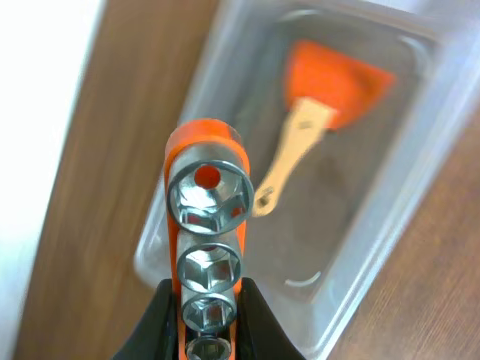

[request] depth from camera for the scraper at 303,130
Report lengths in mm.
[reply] 329 mm
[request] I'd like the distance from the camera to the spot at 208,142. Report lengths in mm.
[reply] 70 mm
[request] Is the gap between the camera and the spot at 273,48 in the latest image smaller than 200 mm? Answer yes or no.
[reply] no
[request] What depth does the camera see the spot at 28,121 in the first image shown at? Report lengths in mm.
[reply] 370 mm
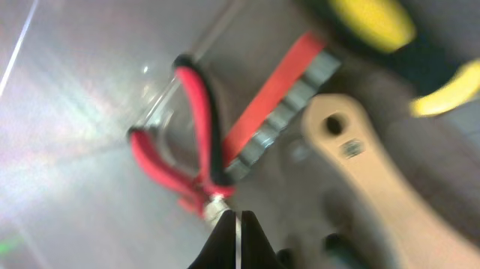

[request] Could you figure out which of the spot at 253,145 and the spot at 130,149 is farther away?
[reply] the spot at 130,149
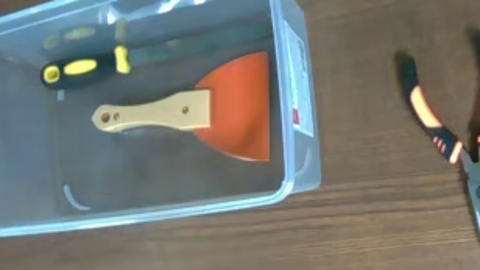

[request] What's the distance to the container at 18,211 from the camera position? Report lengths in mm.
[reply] 514 mm
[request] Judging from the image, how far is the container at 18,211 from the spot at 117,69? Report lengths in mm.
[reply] 164 mm
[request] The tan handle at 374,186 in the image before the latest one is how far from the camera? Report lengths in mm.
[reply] 109 mm
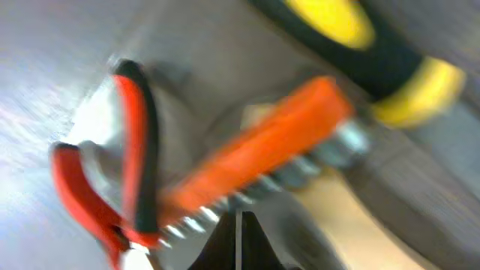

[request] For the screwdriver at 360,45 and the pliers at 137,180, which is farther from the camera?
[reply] the pliers
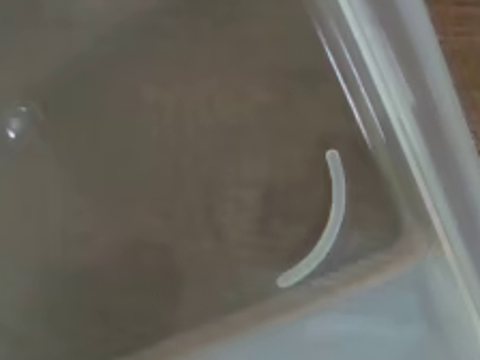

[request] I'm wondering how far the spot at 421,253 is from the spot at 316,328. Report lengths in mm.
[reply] 34 mm
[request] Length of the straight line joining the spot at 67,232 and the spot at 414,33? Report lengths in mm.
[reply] 108 mm
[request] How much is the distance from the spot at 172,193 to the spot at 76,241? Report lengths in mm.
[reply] 34 mm
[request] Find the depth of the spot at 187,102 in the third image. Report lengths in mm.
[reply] 478 mm
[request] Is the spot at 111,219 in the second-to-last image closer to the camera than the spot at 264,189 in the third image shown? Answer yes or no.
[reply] yes
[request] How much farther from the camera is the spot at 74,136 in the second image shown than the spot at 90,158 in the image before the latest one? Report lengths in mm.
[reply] 62 mm
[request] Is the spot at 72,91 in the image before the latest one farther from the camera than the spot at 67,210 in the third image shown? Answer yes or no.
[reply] no
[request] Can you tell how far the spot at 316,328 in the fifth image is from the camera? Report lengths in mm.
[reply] 191 mm
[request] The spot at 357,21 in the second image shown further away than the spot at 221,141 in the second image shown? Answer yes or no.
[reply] no
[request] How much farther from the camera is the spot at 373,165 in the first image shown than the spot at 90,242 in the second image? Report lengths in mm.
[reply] 119 mm
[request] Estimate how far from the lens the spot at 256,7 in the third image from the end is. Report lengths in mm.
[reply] 448 mm
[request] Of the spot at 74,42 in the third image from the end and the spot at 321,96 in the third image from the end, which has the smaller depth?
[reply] the spot at 321,96 in the third image from the end
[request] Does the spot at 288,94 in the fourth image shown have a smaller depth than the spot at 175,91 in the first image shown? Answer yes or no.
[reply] yes
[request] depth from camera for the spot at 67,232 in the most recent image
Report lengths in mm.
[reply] 201 mm
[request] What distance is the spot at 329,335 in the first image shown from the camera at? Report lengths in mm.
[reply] 358 mm
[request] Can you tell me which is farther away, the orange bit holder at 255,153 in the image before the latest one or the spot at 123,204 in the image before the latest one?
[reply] the spot at 123,204 in the image before the latest one
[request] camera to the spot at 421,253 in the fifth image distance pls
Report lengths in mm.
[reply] 184 mm
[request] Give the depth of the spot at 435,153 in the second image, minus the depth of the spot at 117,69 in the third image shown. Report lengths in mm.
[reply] -413 mm
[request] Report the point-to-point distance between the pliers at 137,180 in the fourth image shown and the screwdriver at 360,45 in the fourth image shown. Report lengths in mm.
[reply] 96 mm
